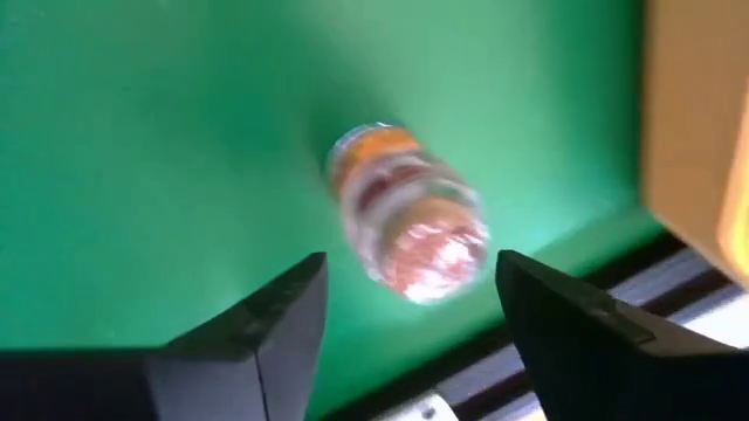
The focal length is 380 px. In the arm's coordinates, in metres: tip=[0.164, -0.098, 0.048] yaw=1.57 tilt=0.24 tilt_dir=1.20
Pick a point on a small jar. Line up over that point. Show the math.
Small jar: at (407, 214)
Where the gripper would land: (410, 275)
Offset right in the image ≈ 0.000 m
Offset up in the image ≈ 0.017 m
Image right, in the arm's axes = (cos(yaw), sin(yaw)) = (cos(1.57), sin(1.57)) = (0.001, 1.000)
Image up, in the arm's axes = (-sin(yaw), cos(yaw)) = (-1.000, 0.001)
Move = offset right × image right + offset up × image up = 0.000 × (0.001, 1.000) + 0.017 × (-1.000, 0.001) = (-0.017, 0.000) m
New position = tip + move = (0.164, -0.098) + (-0.017, 0.000) = (0.147, -0.098) m
Distance to move = √((-0.017)² + 0.000²) = 0.017 m
Lined up before the move (within 0.02 m)? 0.017 < 0.02, so yes
